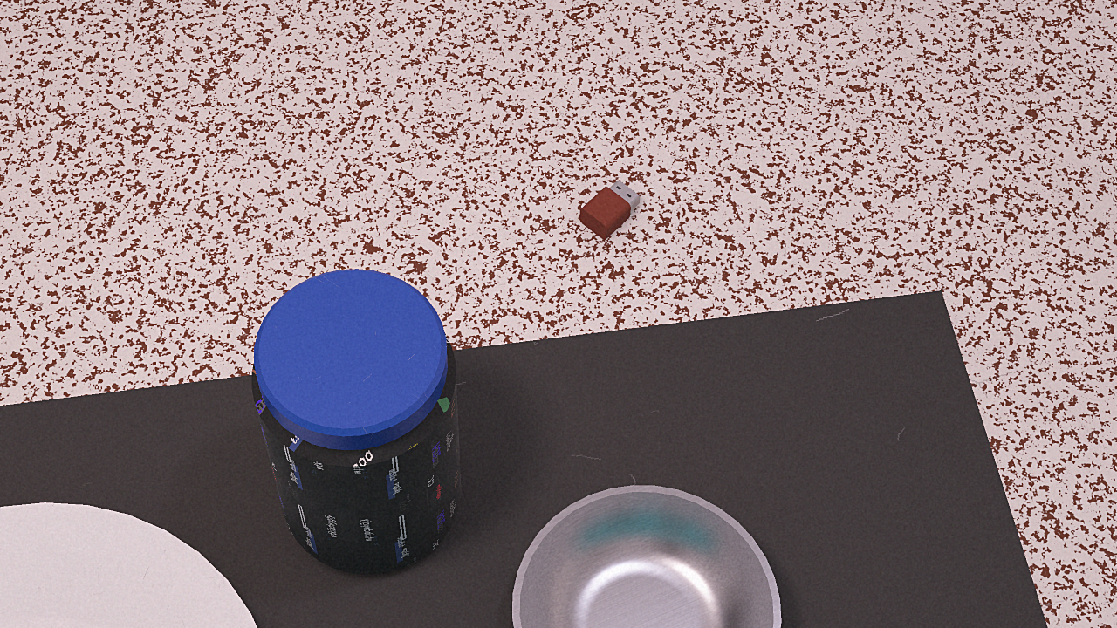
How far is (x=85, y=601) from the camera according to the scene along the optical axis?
69.2 centimetres

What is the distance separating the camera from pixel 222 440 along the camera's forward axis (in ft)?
2.422

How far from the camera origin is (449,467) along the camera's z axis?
0.669m

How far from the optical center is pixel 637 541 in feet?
2.334

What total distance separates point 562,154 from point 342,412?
25.6 centimetres

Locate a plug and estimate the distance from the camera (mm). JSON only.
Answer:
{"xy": [609, 209], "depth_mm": 791}

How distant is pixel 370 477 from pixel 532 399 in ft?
0.465

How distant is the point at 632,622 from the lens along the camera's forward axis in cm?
69.8

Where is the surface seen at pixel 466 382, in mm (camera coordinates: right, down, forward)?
(-40, 30, 756)

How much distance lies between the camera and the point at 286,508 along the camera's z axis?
68.6 cm

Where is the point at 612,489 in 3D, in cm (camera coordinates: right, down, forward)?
(2.2, 7.2, 70.4)

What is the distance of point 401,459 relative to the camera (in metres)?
0.622

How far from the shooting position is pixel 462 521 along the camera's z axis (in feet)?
2.371

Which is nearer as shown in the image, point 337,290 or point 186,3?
point 337,290

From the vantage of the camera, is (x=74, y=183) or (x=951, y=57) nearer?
(x=74, y=183)

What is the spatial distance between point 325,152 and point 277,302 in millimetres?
204

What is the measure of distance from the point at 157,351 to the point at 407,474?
18.0cm

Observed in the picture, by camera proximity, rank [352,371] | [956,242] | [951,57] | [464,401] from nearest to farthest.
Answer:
[352,371] < [464,401] < [956,242] < [951,57]
